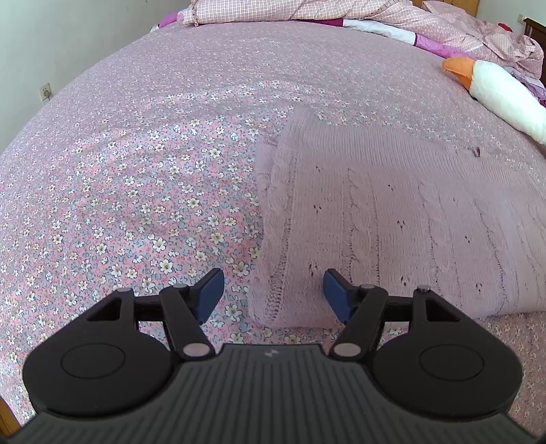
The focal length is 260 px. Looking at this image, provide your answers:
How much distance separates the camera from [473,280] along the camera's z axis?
0.590 feet

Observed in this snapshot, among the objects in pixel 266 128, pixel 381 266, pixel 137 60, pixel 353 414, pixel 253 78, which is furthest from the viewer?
pixel 137 60

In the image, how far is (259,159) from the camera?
257mm

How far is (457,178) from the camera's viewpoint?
26.2 cm

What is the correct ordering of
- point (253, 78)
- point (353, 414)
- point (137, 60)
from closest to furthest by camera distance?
point (353, 414)
point (253, 78)
point (137, 60)

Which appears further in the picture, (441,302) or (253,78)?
(253,78)

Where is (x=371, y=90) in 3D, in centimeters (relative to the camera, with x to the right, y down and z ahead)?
(17.1, -21.8, 38.9)

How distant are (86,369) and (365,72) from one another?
1.849ft

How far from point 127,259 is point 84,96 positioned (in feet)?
1.427

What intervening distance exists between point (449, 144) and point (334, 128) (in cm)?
18.8

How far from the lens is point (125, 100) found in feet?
1.144

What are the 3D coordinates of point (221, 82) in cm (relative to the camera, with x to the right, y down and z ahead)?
(-8.6, -21.7, 37.5)

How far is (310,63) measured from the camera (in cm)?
43.9

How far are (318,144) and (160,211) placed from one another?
180mm

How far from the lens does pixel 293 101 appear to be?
33.7 centimetres

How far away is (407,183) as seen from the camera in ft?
0.806

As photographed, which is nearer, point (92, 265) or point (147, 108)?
point (92, 265)

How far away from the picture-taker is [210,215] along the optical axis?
0.221 m

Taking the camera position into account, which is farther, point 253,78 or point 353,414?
point 253,78

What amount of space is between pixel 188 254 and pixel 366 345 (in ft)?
0.542

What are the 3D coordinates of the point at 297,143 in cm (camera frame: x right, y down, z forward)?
(2.6, -7.9, 27.5)

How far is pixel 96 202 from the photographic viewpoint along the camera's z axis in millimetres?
227

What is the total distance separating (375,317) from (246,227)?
0.494 ft
